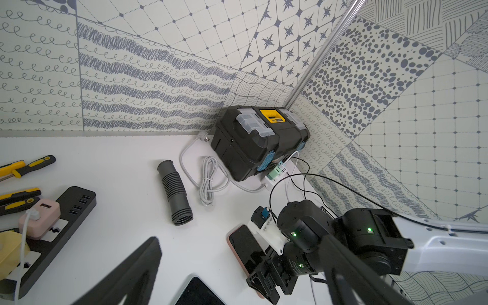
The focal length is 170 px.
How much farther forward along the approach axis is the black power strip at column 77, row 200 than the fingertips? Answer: 18.9 centimeters along the approach axis.
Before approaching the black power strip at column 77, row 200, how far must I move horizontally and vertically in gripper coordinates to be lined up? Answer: You'd move 31.4 centimeters to the left and 14.4 centimeters down.
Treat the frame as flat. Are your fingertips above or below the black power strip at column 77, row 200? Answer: In the frame, the fingertips are below the black power strip at column 77, row 200.
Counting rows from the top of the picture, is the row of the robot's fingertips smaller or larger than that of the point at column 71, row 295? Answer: The row number is smaller for the robot's fingertips.
